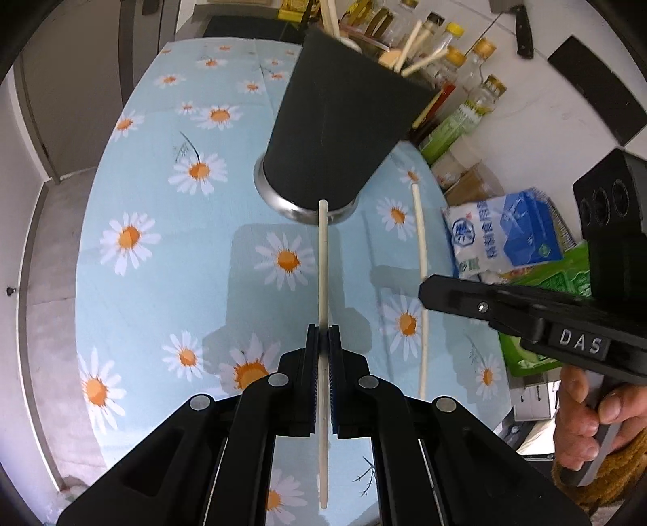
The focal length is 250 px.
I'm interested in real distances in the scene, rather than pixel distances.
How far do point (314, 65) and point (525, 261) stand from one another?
320mm

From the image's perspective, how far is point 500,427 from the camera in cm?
23.7

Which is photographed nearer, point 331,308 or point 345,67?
point 345,67

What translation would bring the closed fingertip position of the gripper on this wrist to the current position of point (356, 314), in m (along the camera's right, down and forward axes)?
(0.029, 0.005, 0.092)

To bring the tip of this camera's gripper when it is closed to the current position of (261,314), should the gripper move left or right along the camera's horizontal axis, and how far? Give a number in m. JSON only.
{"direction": "left", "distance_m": 0.050}

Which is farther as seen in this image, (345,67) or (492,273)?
(492,273)

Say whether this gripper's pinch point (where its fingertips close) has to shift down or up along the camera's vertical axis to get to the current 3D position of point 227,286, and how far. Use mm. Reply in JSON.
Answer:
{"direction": "up", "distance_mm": 22}

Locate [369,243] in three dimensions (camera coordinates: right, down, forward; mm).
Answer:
(47, -29, 261)

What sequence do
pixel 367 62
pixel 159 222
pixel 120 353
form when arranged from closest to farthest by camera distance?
pixel 367 62 → pixel 120 353 → pixel 159 222

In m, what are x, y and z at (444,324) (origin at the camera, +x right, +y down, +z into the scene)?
(0.136, 0.062, 0.258)

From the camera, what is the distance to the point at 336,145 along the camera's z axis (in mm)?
164

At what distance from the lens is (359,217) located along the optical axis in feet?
0.883

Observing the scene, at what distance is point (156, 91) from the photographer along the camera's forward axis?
23.7 centimetres

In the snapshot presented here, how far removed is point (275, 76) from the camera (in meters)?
0.343

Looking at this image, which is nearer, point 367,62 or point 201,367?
point 367,62

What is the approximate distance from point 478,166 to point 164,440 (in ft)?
1.354

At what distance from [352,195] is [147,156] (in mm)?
230

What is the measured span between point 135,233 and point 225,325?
0.117 m

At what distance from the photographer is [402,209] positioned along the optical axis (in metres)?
0.303

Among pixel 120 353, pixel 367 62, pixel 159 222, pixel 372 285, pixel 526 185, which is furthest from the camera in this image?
pixel 526 185

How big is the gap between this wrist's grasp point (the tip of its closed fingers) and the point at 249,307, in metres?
0.084

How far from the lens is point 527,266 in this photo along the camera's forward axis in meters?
0.255

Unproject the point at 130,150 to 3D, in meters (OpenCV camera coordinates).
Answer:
(-0.221, -0.136, 0.193)

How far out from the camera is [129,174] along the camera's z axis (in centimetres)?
18.5

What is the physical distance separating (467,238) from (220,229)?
0.297 meters

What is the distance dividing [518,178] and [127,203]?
0.507 meters

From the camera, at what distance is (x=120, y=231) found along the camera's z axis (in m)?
0.165
